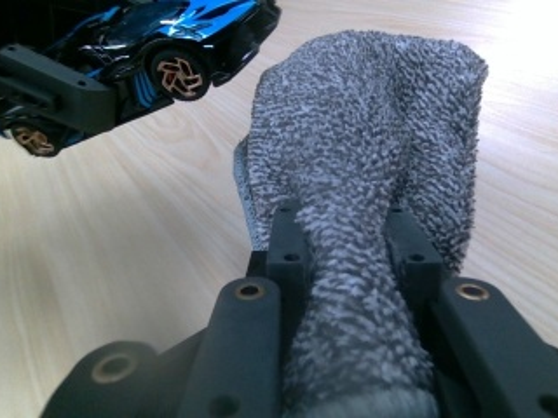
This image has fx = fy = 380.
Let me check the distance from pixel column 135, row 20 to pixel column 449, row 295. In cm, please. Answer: 16.0 cm
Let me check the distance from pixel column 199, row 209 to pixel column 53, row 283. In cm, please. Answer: 11.1 cm
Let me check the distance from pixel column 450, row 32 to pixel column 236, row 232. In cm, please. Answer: 27.4 cm
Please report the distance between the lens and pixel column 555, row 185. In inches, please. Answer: 8.0 in
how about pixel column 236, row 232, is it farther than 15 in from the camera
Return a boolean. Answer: False
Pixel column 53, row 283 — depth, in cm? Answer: 27.1 cm
